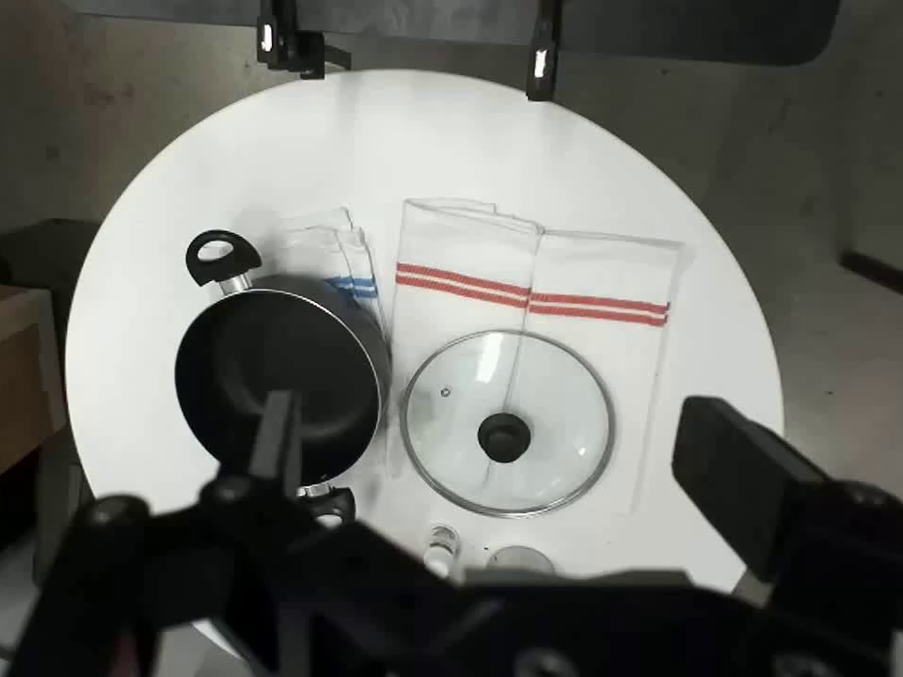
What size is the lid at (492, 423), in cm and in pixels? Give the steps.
True size ≈ 24.8 cm
Edges: (402, 423), (611, 423)
Size in the image = 611 - 402 = 209 px
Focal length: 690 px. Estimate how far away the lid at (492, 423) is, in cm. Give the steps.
Depth = focal length · true size / size in the image = 690 · 24.8 / 209 = 81.9 cm
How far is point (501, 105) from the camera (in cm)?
70.9
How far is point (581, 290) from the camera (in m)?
0.76
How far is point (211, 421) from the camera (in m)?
0.87
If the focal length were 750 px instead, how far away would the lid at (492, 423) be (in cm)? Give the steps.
Depth = focal length · true size / size in the image = 750 · 24.8 / 209 = 89.0 cm
